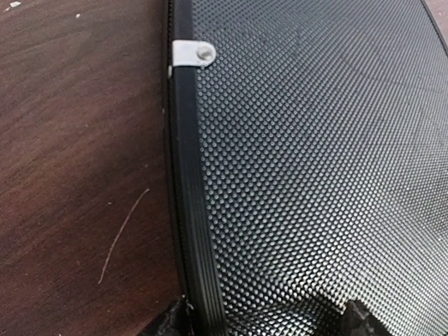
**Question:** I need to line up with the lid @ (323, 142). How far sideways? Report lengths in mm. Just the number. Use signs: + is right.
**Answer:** 23

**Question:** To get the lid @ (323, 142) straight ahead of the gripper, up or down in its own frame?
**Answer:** up

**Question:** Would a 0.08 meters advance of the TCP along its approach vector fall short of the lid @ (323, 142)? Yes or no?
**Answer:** no

